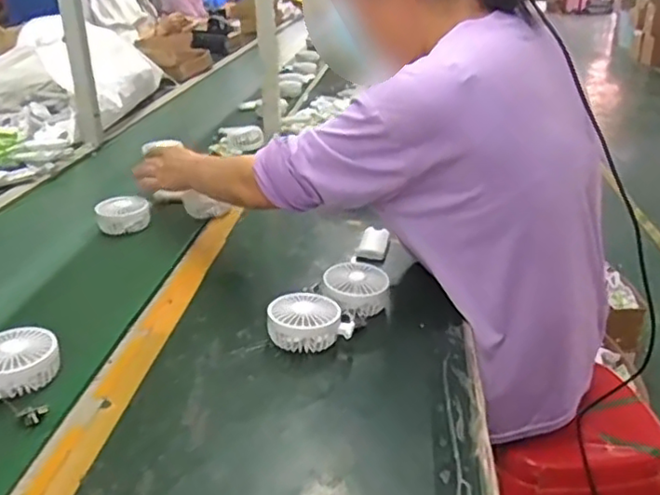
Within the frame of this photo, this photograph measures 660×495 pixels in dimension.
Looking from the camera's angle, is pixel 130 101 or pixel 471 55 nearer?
pixel 471 55

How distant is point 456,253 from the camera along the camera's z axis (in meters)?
0.856

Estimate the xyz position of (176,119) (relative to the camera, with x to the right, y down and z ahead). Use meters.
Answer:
(-0.457, -0.381, 1.932)

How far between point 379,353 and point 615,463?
0.465m

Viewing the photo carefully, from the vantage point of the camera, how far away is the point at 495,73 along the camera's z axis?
0.764 m

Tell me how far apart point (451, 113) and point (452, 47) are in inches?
3.03

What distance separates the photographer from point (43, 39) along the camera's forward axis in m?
2.058

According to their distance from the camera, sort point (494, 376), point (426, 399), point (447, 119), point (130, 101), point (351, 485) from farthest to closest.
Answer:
point (130, 101) > point (494, 376) > point (447, 119) > point (426, 399) > point (351, 485)

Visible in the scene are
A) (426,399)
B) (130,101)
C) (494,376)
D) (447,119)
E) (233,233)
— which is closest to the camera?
(426,399)

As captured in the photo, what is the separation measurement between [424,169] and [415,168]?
0.039 feet

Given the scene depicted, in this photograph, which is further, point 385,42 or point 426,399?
point 385,42

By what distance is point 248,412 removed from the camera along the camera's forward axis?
2.218 ft

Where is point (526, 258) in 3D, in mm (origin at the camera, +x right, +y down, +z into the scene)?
(259, 14, 849)

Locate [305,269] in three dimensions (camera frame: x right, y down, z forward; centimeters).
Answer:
(-3.6, 3.3, 96.8)

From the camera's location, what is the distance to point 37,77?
1.780 m

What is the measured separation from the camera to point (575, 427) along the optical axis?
95.0cm

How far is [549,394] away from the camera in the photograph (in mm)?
912

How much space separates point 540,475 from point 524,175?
446 millimetres

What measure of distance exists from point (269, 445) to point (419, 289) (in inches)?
13.09

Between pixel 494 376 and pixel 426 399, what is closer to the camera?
pixel 426 399

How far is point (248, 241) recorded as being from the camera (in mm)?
1037

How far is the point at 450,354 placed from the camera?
774mm

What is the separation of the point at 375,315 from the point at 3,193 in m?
0.818
